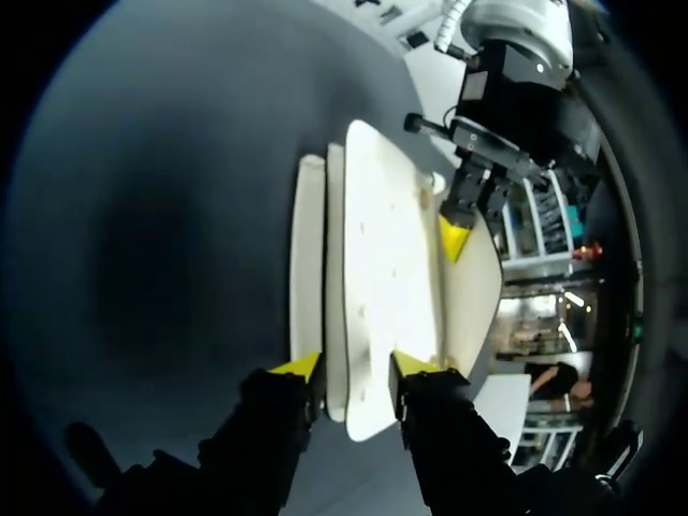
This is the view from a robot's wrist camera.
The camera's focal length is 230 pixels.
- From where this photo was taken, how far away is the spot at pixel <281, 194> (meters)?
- 0.155 meters.
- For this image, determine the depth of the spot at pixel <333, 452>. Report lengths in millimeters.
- 153 millimeters.
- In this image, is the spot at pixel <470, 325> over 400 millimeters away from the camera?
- No.
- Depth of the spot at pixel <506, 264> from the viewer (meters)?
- 2.033 meters.
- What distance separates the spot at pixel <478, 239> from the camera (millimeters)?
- 159 millimeters.
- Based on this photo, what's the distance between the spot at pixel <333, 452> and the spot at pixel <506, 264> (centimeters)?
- 248.6 centimeters.
